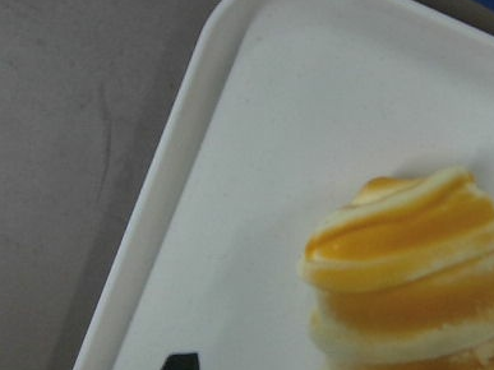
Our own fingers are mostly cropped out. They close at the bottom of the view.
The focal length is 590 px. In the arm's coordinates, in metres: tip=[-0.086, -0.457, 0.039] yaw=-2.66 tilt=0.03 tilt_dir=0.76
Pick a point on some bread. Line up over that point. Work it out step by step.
Bread: at (421, 280)
Going straight down, the gripper lands at: (371, 359)
Offset right in the picture ≈ 0.014 m
Offset up in the picture ≈ 0.021 m
Picture right, in the arm's axes = (cos(yaw), sin(yaw)) = (cos(-2.66), sin(-2.66)) = (-0.886, -0.463)
Picture up, in the arm's axes = (-sin(yaw), cos(yaw)) = (0.463, -0.886)
Move = offset right · picture right + offset up · picture up = 0.014 · (-0.886, -0.463) + 0.021 · (0.463, -0.886) = (-0.003, -0.025) m
Target = tip + move = (-0.086, -0.457) + (-0.003, -0.025) = (-0.089, -0.482) m
Distance to move = √((-0.003)² + (-0.025)²) = 0.025 m
Already lined up (within 0.02 m)? 0.025 ≥ 0.02, so no
